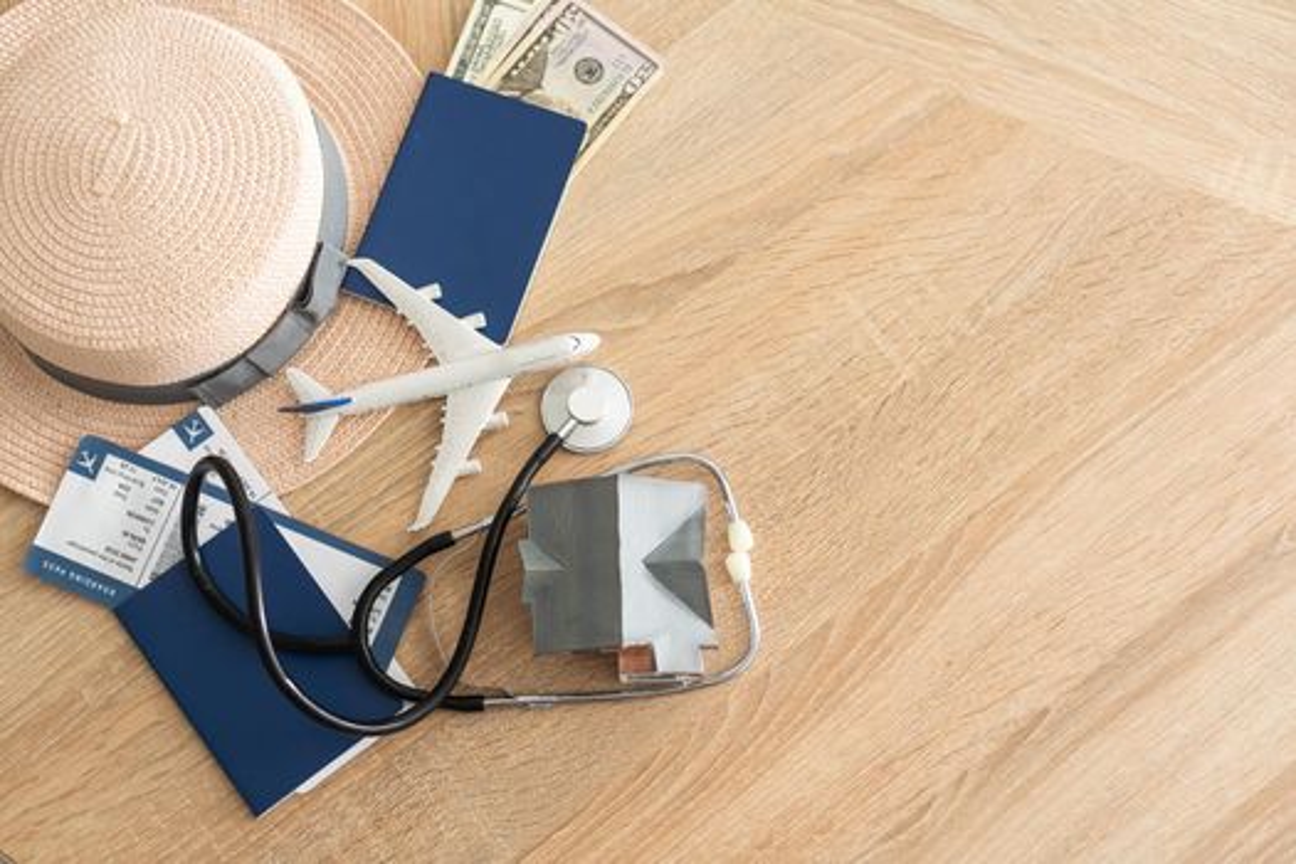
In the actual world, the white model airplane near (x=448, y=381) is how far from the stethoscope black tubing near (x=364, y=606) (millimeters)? Around 126 mm
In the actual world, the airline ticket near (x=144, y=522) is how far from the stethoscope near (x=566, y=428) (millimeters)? Around 226 mm
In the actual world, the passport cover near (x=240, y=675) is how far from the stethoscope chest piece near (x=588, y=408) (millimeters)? Around 227 mm
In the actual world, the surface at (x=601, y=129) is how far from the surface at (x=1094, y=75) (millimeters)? Around 275 mm
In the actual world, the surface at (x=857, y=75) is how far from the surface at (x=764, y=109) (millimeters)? Around 56 mm
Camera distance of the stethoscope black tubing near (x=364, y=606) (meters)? Around 0.942 m
